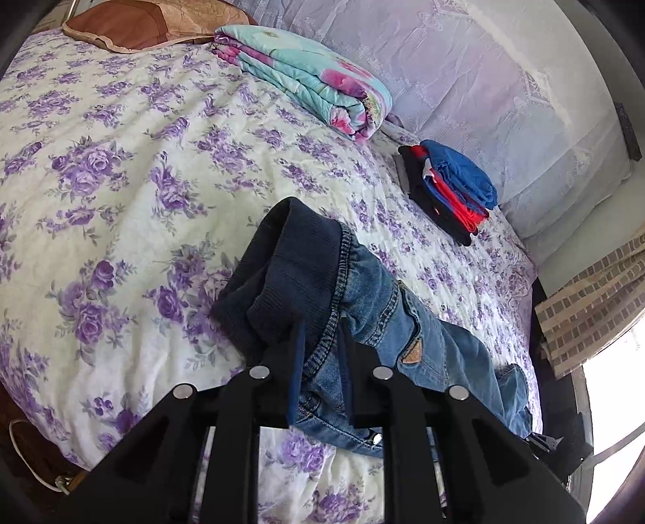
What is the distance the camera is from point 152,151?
14.4cm

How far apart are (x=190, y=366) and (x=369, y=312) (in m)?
0.11

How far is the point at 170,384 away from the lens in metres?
0.10

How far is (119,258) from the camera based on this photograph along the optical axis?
98 mm

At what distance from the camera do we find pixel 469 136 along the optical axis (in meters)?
0.68

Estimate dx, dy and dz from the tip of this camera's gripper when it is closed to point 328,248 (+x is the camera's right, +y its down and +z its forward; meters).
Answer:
(0.005, -0.045, 0.021)

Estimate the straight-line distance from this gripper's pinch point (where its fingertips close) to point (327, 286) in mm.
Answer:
25

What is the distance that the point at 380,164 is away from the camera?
0.51 metres

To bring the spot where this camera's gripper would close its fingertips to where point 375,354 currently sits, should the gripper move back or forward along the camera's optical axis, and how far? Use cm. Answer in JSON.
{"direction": "back", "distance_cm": 3.8}

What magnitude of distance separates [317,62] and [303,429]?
1.933 feet

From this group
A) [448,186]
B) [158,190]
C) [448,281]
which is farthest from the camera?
[448,186]

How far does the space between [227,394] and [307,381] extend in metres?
0.06

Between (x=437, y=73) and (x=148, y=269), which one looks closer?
(x=148, y=269)

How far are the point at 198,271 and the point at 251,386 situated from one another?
0.305ft

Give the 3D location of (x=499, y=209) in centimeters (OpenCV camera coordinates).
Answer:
(72.8, -22.5, 79.8)

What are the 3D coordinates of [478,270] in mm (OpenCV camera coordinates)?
(454, 15, 607)

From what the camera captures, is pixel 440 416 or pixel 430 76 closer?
pixel 440 416

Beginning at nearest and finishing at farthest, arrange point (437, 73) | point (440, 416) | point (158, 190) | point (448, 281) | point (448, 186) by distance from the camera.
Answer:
point (440, 416)
point (158, 190)
point (448, 281)
point (448, 186)
point (437, 73)

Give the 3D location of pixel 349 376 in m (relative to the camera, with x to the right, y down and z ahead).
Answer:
(0.010, 0.039, 0.080)

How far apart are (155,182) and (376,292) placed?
16.3 cm

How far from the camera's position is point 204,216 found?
16.2 centimetres

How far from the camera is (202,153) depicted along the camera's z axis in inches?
7.70

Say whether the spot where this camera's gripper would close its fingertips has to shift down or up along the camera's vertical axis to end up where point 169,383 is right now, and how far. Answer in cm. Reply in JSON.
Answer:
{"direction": "down", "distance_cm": 2.4}

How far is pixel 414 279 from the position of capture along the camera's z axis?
1.111 ft

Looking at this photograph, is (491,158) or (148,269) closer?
(148,269)

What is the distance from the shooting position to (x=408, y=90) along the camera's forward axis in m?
0.65

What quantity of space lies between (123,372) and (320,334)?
0.10 metres
